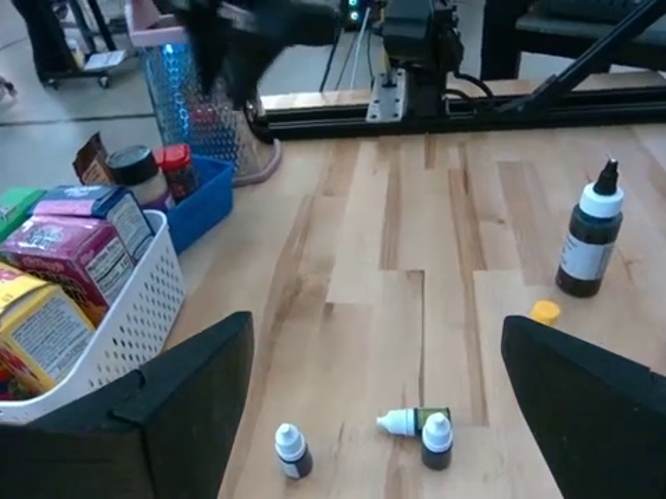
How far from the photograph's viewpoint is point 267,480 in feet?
0.957

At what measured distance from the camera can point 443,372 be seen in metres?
0.336

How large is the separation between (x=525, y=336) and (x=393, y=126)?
57.2cm

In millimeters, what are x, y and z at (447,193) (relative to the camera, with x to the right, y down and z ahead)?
(131, -64, 514)

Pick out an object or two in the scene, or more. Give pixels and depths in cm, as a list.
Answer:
- blue bin (203,201): 49.4 cm

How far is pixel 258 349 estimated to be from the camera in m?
0.375

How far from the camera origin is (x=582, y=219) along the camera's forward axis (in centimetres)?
33.5

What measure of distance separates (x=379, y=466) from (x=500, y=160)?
1.332ft

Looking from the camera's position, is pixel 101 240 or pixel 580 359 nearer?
pixel 580 359

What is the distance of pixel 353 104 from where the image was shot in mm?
693

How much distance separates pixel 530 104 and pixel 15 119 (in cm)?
388.8

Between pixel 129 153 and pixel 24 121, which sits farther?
pixel 24 121

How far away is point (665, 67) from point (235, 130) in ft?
2.117

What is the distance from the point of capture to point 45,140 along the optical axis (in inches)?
117.68

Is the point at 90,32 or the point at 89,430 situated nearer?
the point at 89,430

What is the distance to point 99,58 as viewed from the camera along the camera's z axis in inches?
152.17

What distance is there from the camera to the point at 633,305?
35.9cm

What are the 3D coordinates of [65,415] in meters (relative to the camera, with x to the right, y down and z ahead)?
(-0.037, 0.023, 0.061)
